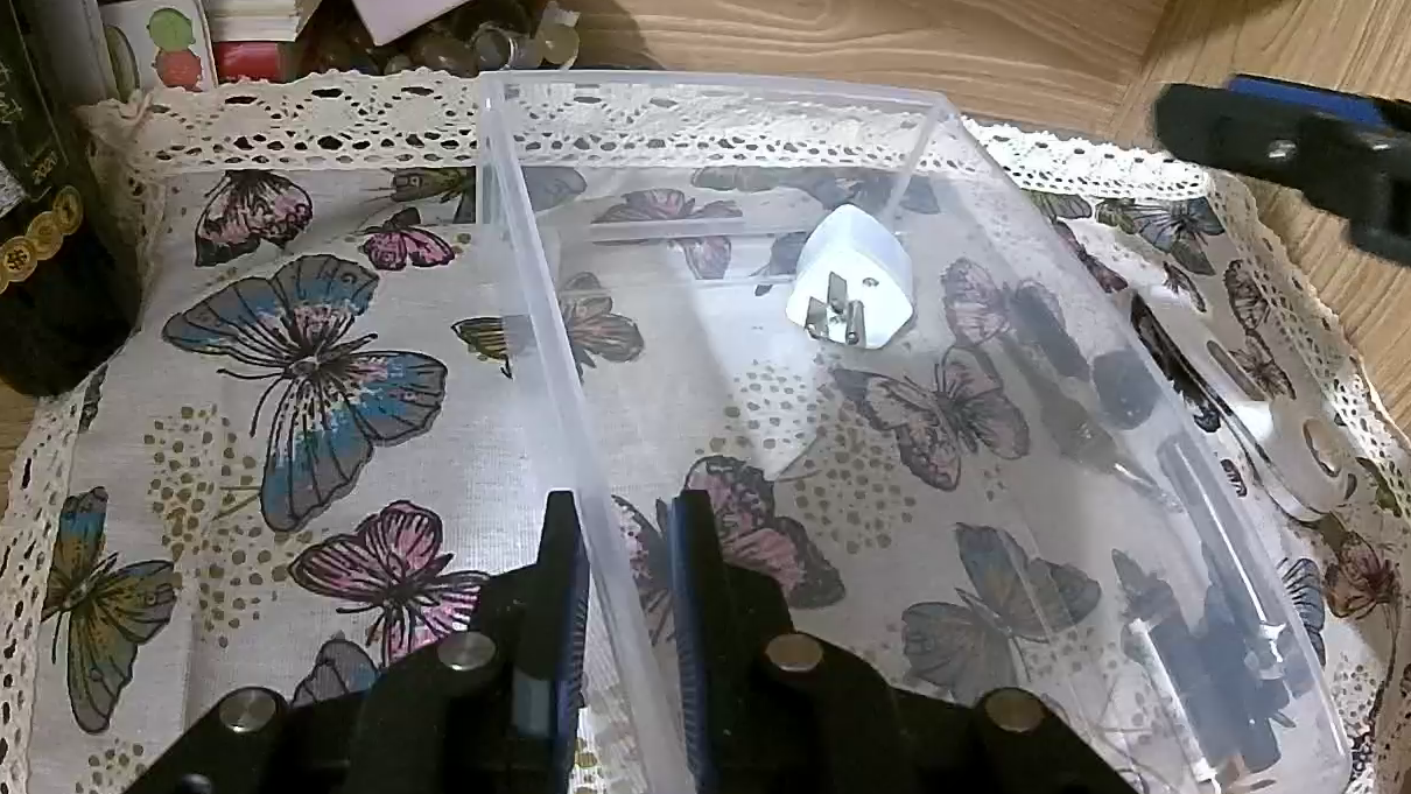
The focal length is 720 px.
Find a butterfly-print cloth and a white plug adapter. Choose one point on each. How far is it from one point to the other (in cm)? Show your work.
Butterfly-print cloth: pixel (304, 397), depth ≈ 19.6 cm
White plug adapter: pixel (850, 279), depth ≈ 22.4 cm
Gap in the image plane ≈ 17.1 cm
Depth gap = 22.4 - 19.6 = 2.8 cm
Total distance = √(gap in the image plane² + depth gap²) = √(17.1² + 2.8²) = 17.3 cm
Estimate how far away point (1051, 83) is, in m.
0.404
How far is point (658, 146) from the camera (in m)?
0.229
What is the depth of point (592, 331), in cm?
23.2
